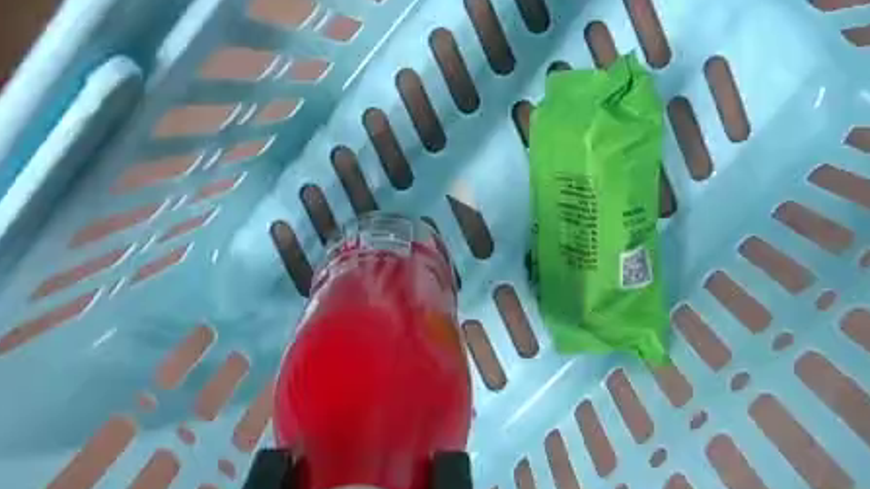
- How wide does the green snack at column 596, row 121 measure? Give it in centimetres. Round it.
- Roughly 5 cm
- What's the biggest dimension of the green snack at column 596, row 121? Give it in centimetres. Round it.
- Roughly 11 cm
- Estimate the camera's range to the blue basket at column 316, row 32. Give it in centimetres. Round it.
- Roughly 24 cm
